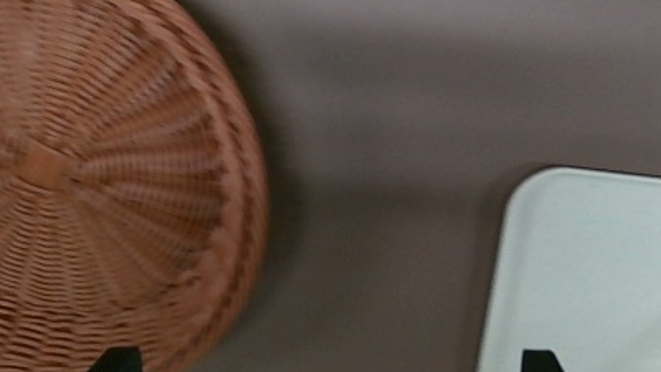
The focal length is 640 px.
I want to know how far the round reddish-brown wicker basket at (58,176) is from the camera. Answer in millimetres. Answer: That's 404 millimeters.
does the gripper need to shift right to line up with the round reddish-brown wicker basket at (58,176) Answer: No
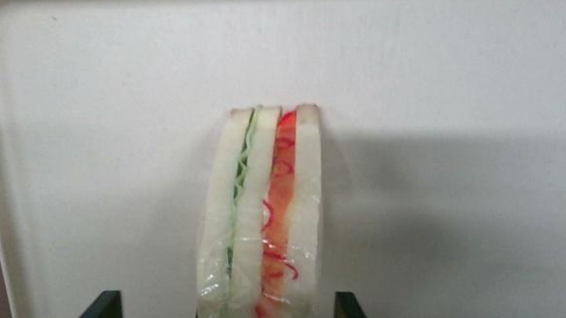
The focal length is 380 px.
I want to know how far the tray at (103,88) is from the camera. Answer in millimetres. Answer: That's 208 millimeters.
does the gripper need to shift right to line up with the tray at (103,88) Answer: No
